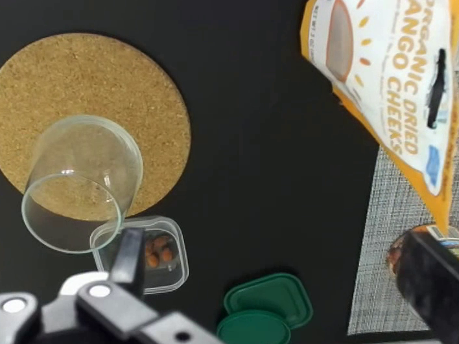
How long is the cup, measured along its longest visible side? approximately 4.9in
teleop here, will the cup fit between the pads at 2in open? no
Estimate how far from the lens the cup is. approximately 13.5in
